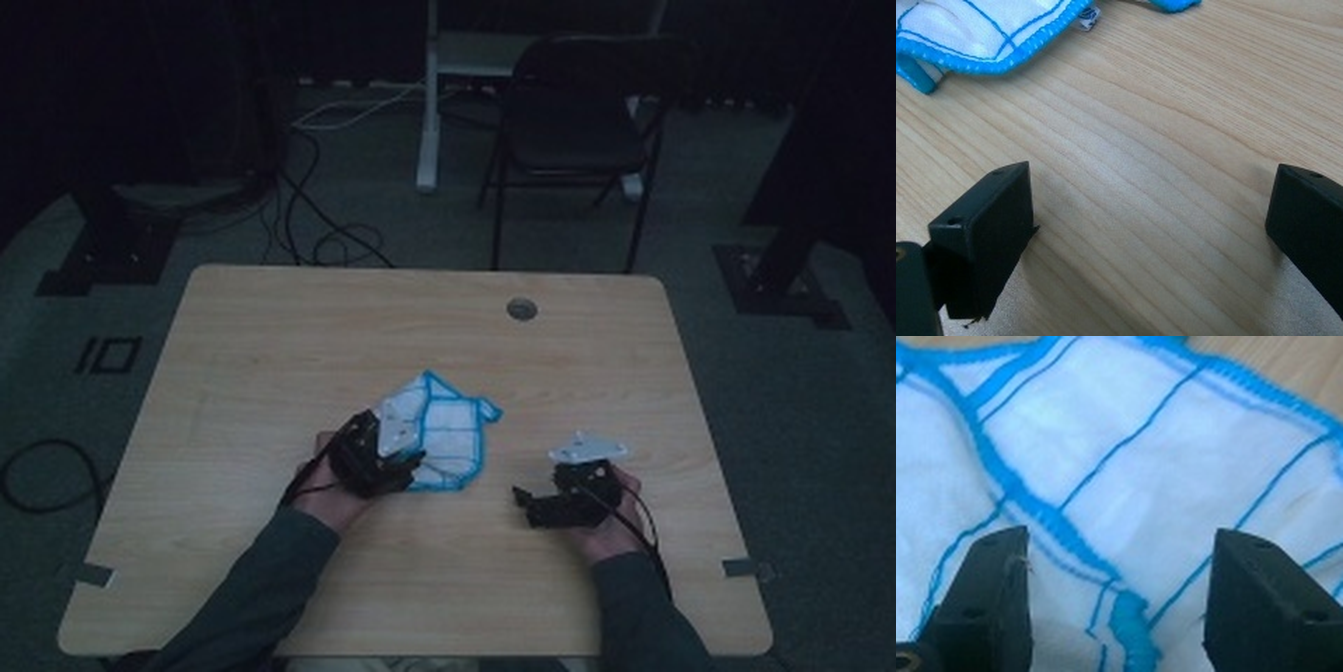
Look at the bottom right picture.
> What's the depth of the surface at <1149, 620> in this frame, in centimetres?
Its depth is about 15.1 cm.
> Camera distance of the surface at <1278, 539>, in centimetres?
15.9 cm or so.
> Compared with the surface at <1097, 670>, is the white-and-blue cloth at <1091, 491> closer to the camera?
No
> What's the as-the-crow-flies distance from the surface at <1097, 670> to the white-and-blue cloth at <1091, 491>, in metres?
I get 0.064 m.
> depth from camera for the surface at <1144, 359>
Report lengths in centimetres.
Close to 20.7 cm.
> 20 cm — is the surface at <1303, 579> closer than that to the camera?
Yes
